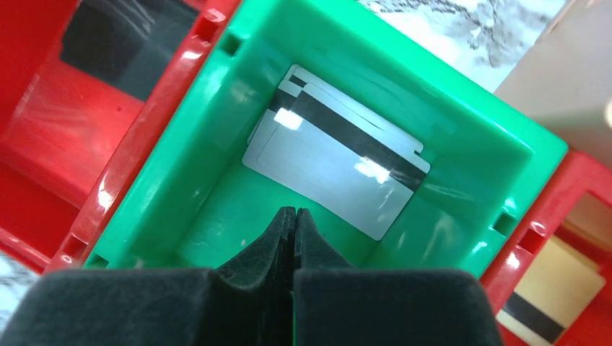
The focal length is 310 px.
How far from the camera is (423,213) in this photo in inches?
6.15

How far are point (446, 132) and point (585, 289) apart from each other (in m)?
0.14

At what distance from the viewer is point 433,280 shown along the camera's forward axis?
0.03 metres

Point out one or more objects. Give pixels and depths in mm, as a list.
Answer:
- green bin (181,123): 105 mm
- gold-tan card (552,295): 178 mm

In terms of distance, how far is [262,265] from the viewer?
0.265ft

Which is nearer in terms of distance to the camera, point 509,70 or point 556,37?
point 556,37

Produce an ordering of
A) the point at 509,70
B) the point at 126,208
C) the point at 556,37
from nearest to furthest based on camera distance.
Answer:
the point at 126,208 → the point at 556,37 → the point at 509,70

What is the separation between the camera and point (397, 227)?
0.575 ft

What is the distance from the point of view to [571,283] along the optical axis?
17.8cm

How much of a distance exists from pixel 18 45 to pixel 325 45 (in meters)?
0.16

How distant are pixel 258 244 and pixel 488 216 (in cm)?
8.1

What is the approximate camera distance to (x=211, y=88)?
10.5 cm

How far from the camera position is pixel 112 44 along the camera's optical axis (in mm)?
178

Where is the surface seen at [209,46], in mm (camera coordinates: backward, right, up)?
(-104, -33, 43)

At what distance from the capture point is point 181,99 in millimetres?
105

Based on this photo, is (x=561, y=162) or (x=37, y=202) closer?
(x=561, y=162)

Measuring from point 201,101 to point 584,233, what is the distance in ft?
0.66

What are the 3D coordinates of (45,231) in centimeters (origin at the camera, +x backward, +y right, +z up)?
(-16.0, -13.6, -3.0)
